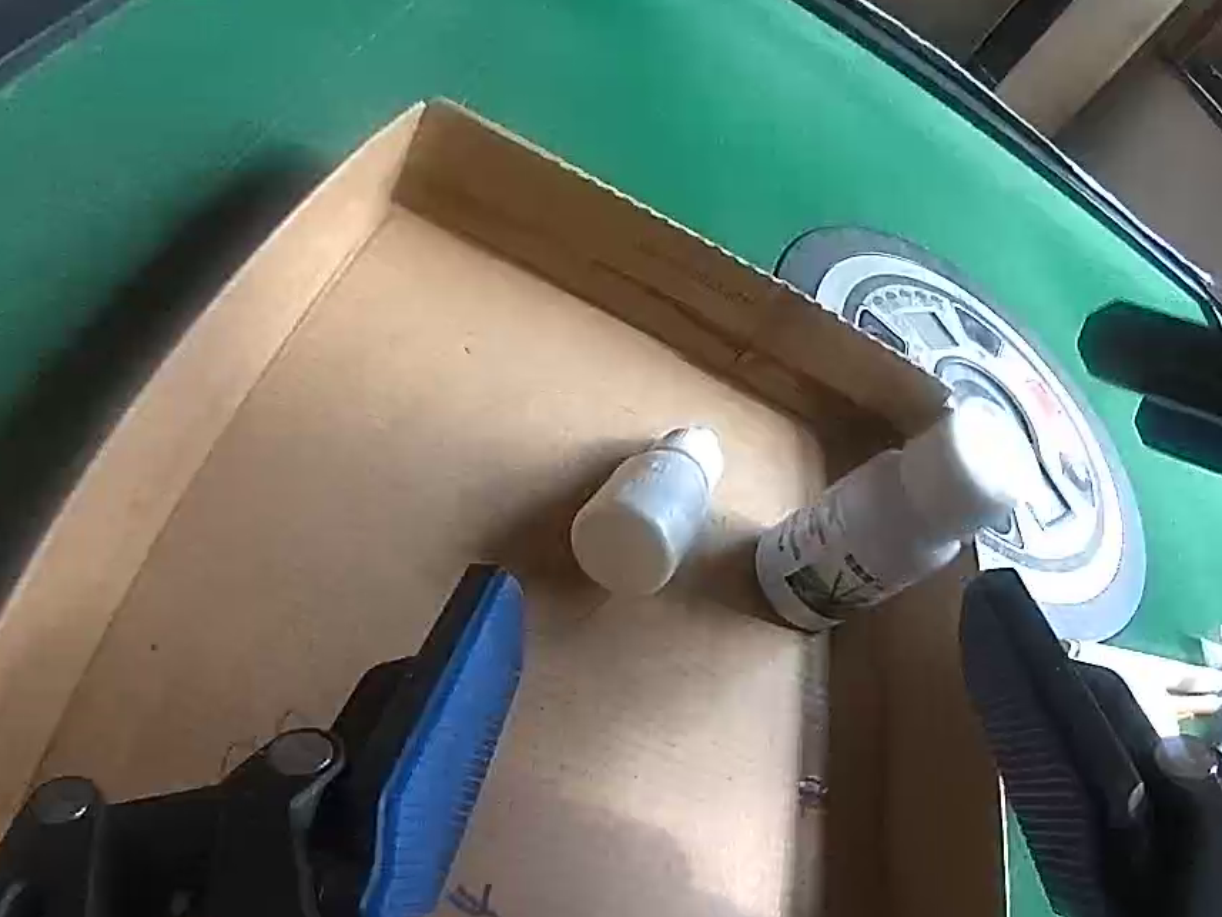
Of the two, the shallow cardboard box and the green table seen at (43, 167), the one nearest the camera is the green table.
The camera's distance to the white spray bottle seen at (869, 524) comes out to 20.8 cm.
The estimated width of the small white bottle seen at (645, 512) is 2.6 cm.
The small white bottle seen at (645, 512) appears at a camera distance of 19.4 cm.
